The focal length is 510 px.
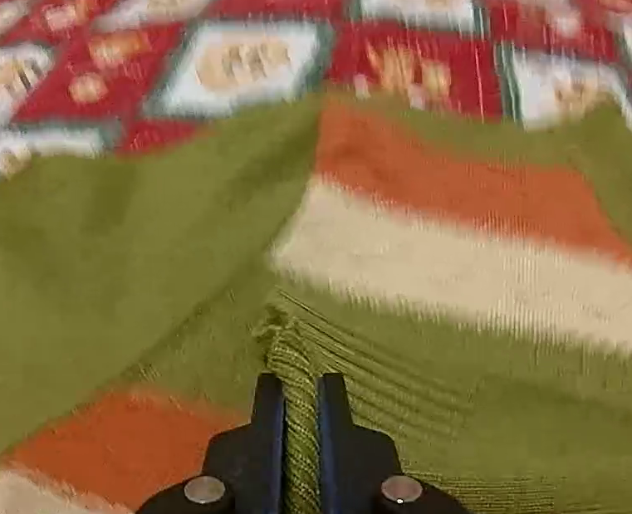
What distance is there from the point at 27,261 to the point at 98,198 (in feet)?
0.122

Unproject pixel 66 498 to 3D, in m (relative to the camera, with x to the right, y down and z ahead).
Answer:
(-0.062, 0.061, 0.108)

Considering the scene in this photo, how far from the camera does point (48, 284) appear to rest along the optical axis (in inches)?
6.39

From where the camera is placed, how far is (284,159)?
0.188 meters

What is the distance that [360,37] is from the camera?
27.4 cm

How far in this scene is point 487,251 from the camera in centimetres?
16.9

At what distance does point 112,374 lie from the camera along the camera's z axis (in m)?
0.137

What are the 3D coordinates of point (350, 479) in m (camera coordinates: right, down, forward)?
(0.006, 0.039, 0.084)

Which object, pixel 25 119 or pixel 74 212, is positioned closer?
pixel 74 212

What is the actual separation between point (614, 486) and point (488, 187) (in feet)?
0.385

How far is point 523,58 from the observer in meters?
0.265

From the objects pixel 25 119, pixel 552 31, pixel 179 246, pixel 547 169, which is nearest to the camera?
pixel 179 246

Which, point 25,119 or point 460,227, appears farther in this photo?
point 25,119

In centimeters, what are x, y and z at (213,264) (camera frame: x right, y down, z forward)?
(-3.3, 0.2, 16.2)

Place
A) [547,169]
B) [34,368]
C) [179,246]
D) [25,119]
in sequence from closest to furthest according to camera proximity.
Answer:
[34,368] → [179,246] → [547,169] → [25,119]

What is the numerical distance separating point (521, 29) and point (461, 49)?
0.062 m

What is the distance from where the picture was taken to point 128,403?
0.130m

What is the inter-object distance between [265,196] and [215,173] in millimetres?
24

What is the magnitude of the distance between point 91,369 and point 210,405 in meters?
0.039

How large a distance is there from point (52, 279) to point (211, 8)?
23.1 cm

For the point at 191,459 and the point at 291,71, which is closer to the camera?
the point at 191,459

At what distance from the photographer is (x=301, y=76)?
24.8 cm

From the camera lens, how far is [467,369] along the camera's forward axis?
13.9 centimetres
